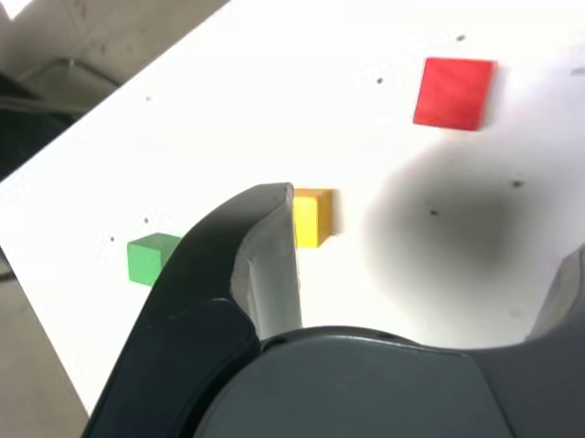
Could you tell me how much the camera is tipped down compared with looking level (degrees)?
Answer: 65
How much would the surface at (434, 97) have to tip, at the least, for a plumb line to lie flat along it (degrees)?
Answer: 89
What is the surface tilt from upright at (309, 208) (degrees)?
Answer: 84
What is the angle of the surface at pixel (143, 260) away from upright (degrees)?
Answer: 88
